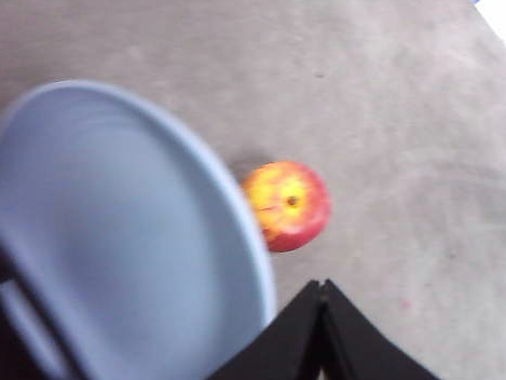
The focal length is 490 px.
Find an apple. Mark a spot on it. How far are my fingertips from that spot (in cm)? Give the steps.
Where the fingertips would meet: pixel (323, 314), depth ≈ 12.3 cm
Apple: pixel (286, 193), depth ≈ 39.0 cm
Forward = object depth − fingertip depth = 39.0 − 12.3 = 26.7 cm
Right of the fingertips ≈ -2.8 cm
Down from the fingertips ≈ -3.2 cm
Distance = √(forward² + right² + down²) = √(26.7² + (-2.8)² + (-3.2)²) = 27.0 cm
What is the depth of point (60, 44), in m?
0.42
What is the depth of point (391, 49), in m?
0.63
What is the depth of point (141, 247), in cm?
26.7
